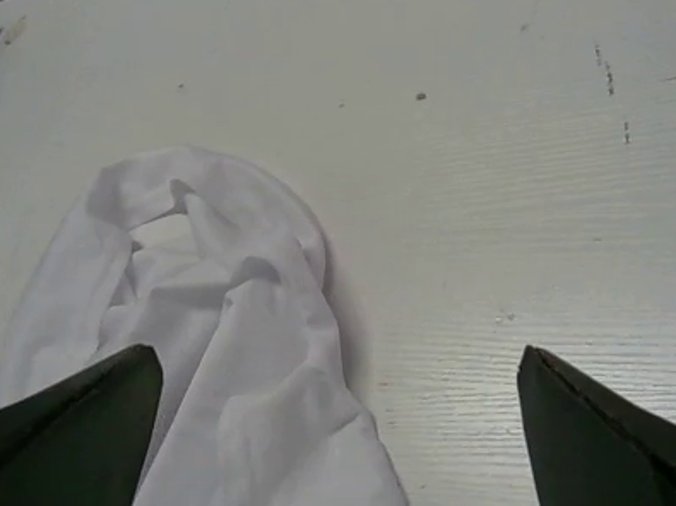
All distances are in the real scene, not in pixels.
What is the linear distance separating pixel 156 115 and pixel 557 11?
30.3 centimetres

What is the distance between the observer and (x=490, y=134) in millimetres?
386

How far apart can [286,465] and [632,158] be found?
0.24 metres

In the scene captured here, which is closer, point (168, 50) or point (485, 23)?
point (485, 23)

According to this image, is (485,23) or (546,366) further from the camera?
(485,23)

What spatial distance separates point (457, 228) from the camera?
0.37m

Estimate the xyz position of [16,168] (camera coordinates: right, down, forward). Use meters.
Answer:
(-0.276, -0.072, 0.589)

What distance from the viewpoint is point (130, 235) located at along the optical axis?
48.2cm

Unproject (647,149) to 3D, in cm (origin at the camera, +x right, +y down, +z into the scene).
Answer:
(15.9, -5.3, 33.9)

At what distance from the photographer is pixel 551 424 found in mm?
124

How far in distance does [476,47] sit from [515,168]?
0.308ft

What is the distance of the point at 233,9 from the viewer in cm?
54.1

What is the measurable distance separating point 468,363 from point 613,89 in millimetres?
170

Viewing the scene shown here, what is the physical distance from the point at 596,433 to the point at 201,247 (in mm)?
348

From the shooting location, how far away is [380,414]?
0.34 meters

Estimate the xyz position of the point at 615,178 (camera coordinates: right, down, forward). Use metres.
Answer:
(0.143, -0.038, 0.341)

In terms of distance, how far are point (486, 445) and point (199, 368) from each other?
0.15 m

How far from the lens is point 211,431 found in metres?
0.35

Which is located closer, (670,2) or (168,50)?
(670,2)

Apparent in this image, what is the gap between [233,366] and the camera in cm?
35.2

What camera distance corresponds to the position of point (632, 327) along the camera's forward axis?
0.31m

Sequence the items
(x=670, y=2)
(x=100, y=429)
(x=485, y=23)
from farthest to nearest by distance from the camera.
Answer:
(x=485, y=23), (x=670, y=2), (x=100, y=429)

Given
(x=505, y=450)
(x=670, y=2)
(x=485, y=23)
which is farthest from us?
(x=485, y=23)
